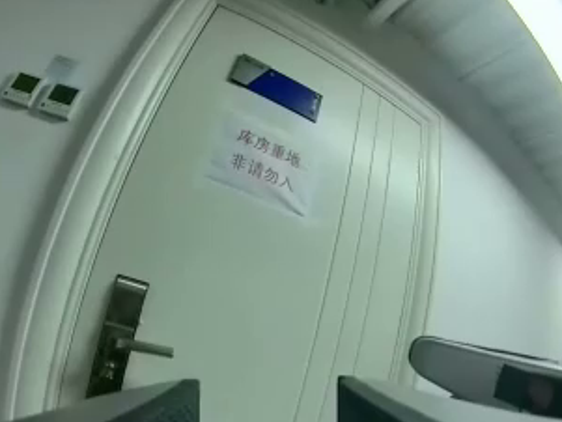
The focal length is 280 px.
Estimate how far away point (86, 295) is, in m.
0.532
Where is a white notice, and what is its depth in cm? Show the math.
Pixel: (260, 159)
Edges: (213, 140), (314, 181)
Apparent size = sqrt((314 - 213)**2 + (181 - 140)**2) = 109 px
Physical size ~ 29.5 cm
Distance = focal length * physical size / apparent size = 280 * 29.5 / 109 = 75.8 cm
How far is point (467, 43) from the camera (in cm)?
106.7
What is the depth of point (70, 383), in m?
0.488
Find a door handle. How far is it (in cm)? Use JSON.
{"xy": [127, 294], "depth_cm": 55.7}
